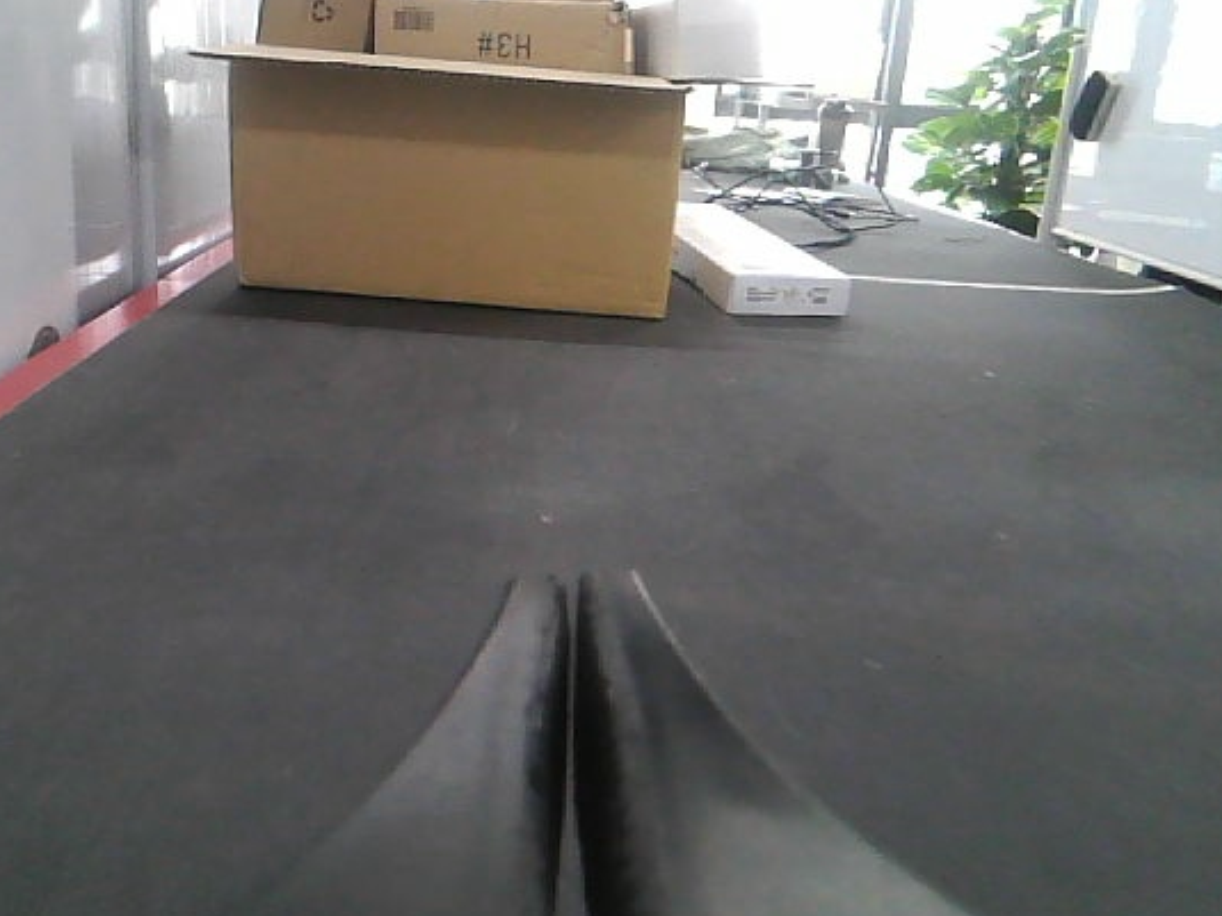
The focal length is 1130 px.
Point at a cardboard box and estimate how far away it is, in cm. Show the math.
Pixel: (394, 177)
Edge pixels: (232, 163), (673, 199)
Apparent size = sqrt((673 - 232)^2 + (199 - 163)^2) = 442 px
True size ≈ 43.4 cm
Distance from the camera = focal length * true size / apparent size = 1130 * 43.4 / 442 = 111.0 cm
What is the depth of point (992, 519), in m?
0.695
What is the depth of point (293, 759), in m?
0.419
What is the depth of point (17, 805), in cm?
38.5
